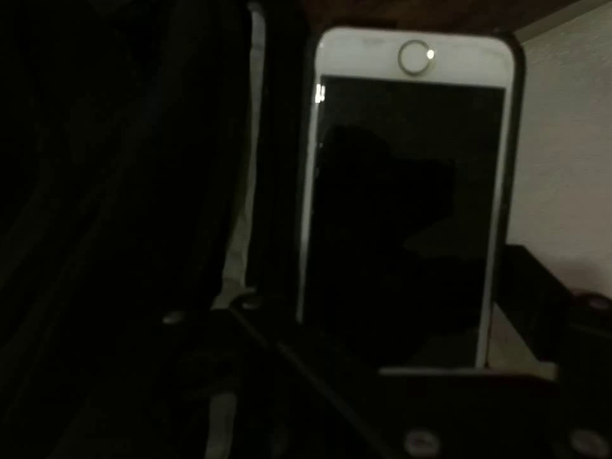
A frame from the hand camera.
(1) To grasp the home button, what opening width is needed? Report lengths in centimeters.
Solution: 1.1 cm
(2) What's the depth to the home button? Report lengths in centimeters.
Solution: 14.0 cm
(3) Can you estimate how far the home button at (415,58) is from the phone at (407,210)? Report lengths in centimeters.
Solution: 4.6 cm
